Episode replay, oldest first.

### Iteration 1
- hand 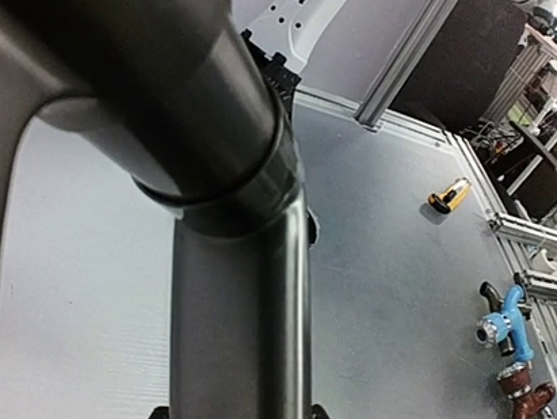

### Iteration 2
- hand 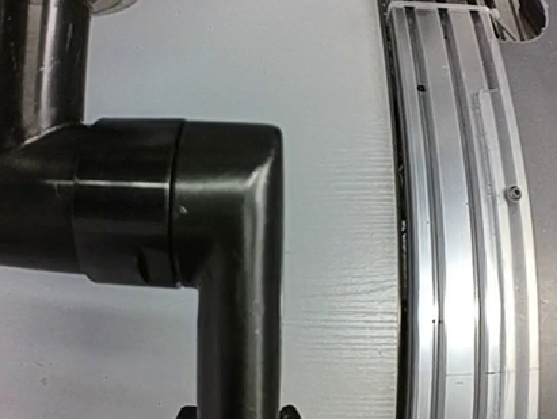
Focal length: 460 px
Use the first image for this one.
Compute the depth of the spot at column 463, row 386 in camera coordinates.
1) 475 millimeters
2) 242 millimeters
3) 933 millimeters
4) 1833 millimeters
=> 1) 475 millimeters
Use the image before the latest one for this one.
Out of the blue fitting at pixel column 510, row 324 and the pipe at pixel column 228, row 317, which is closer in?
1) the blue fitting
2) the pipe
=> 2) the pipe
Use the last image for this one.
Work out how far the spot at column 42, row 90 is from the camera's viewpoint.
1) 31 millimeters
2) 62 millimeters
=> 2) 62 millimeters
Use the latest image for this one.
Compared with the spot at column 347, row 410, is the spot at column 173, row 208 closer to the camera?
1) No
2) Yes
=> 2) Yes
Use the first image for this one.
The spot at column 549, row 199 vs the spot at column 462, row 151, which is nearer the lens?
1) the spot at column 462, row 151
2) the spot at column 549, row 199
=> 1) the spot at column 462, row 151
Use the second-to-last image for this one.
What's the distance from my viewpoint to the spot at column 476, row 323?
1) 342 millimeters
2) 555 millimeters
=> 2) 555 millimeters
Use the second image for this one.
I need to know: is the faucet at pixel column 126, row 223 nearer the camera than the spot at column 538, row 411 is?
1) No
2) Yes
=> 2) Yes
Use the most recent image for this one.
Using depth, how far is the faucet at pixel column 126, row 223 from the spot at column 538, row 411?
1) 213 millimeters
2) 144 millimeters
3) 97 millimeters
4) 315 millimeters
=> 4) 315 millimeters
